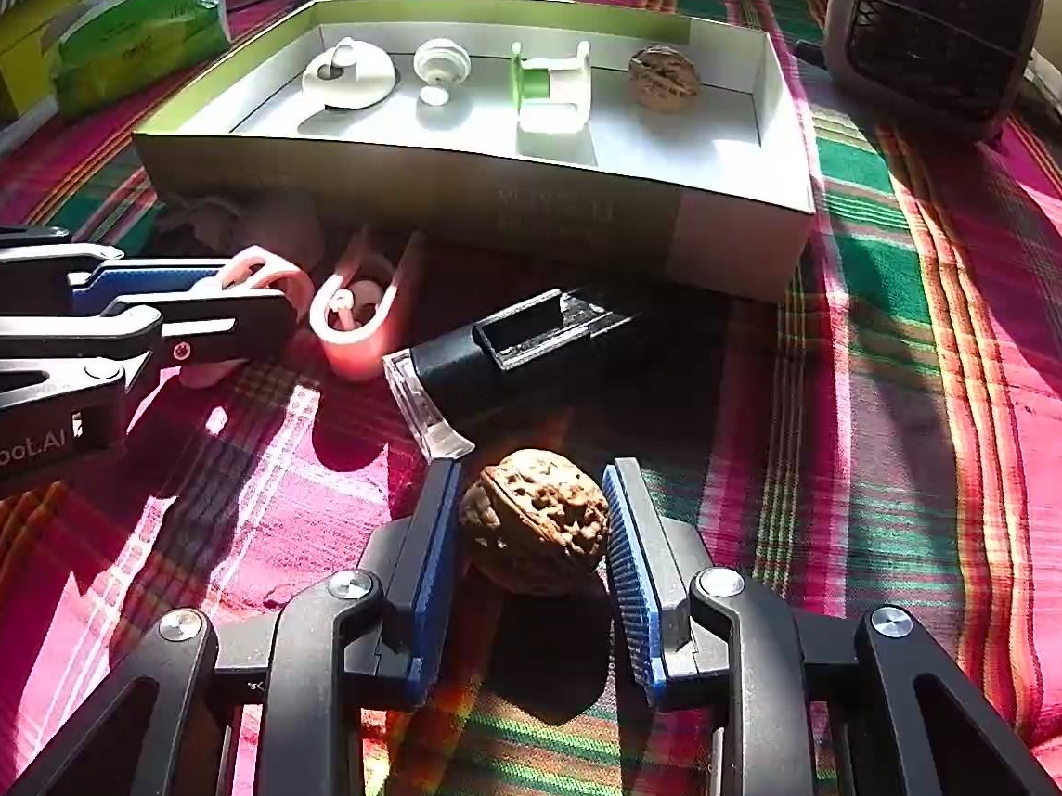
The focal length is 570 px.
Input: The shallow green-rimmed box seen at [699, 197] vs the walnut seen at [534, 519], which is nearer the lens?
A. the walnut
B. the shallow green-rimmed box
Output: A
